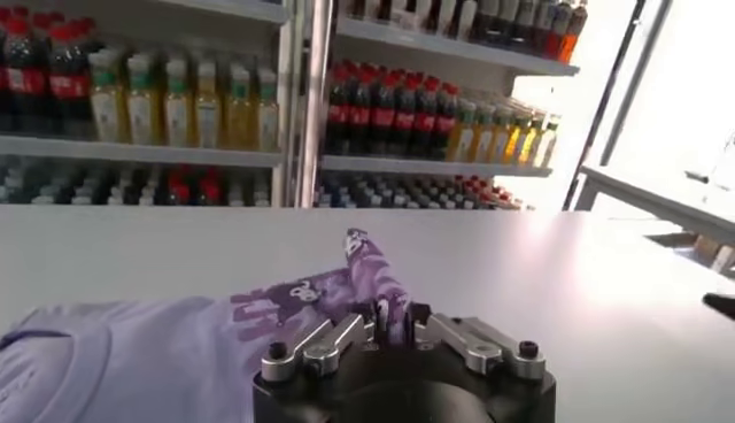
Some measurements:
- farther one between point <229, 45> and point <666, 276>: Point <229, 45>
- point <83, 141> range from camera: 84.1cm
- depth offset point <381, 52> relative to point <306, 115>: 44.0cm
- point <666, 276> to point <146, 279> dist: 66.6cm
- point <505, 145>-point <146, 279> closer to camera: Point <146, 279>
